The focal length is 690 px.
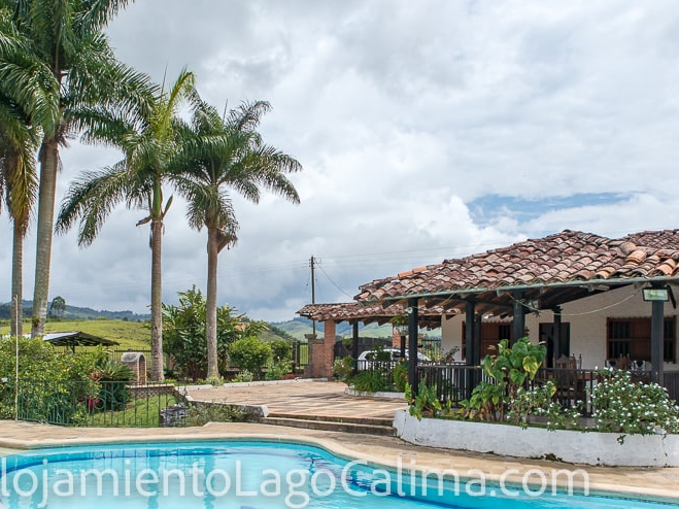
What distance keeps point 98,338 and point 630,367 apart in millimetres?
17994

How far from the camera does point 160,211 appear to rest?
2553cm

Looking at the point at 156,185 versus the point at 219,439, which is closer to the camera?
the point at 219,439

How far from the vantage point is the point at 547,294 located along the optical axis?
17.0m

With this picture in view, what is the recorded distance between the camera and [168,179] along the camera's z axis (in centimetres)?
2646

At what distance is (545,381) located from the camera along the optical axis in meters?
13.1

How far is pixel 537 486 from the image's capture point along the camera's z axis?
10549 mm

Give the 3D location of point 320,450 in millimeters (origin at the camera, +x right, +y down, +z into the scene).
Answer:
(-375, 3889, 13659)

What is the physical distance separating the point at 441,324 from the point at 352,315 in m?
5.04

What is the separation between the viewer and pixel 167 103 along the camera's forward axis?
953 inches

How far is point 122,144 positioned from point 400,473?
16.1 metres

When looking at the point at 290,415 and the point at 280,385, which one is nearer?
the point at 290,415

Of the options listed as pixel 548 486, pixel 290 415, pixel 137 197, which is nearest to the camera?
pixel 548 486

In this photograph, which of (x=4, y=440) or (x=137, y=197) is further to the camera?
(x=137, y=197)

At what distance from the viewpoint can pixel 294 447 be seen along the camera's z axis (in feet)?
46.7

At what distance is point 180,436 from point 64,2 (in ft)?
45.0

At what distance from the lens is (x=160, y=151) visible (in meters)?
23.6

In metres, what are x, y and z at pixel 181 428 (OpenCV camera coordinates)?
(-3.62, 3.99, 15.58)

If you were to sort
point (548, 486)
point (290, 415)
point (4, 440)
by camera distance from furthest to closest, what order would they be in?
point (290, 415)
point (4, 440)
point (548, 486)

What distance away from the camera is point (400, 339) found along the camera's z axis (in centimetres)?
3320

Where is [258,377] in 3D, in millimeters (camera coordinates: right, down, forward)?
(-3651, 5512, 30670)

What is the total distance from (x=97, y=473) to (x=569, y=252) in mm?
9967

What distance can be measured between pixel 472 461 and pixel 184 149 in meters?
18.3
